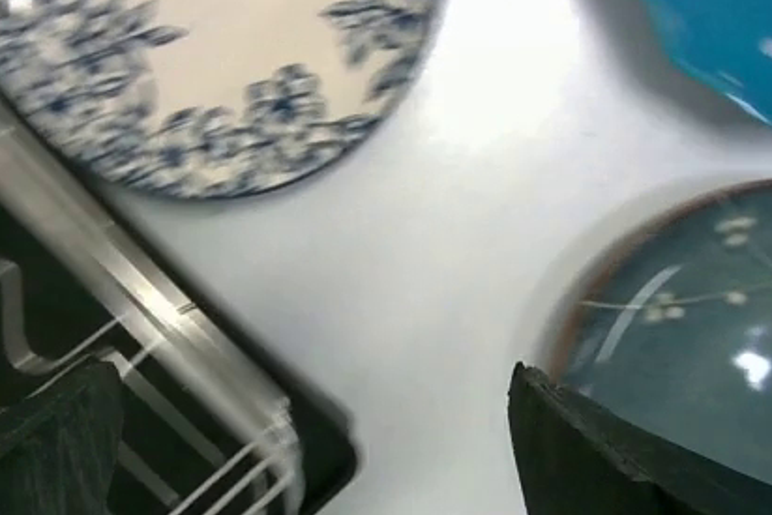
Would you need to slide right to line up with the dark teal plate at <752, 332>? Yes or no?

Yes.

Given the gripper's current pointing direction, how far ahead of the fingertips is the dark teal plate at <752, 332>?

That'd be 128 mm.

